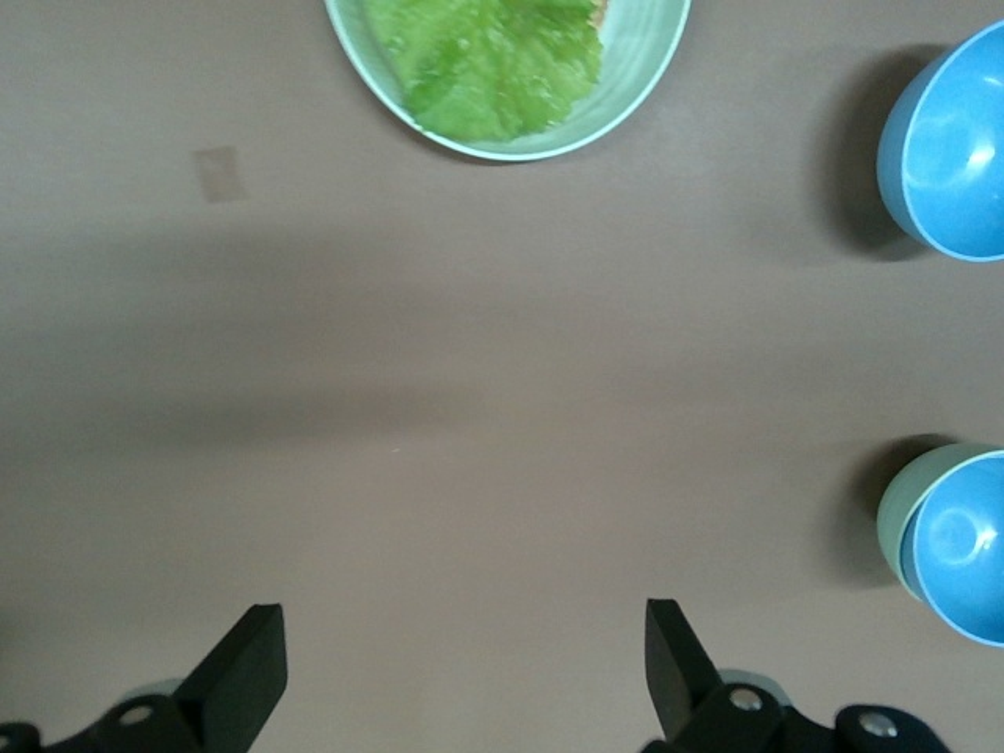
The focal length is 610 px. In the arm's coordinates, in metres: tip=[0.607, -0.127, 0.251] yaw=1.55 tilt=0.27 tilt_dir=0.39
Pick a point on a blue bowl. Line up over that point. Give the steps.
Blue bowl: at (943, 137)
Spot straight below the gripper: (447, 353)
Offset right in the image ≈ 0.318 m
Offset up in the image ≈ 0.129 m
Image right, in the arm's axes = (cos(yaw), sin(yaw)) = (cos(1.55), sin(1.55)) = (0.021, 1.000)
Image up, in the arm's axes = (-sin(yaw), cos(yaw)) = (-1.000, 0.021)
Move = offset right × image right + offset up × image up = 0.318 × (0.021, 1.000) + 0.129 × (-1.000, 0.021) = (-0.122, 0.321) m
Goal = tip + move = (0.607, -0.127) + (-0.122, 0.321) = (0.485, 0.194) m
Distance to move = √((-0.122)² + 0.321²) = 0.343 m
Already lined up (within 0.02 m)? 0.343 ≥ 0.02, so no
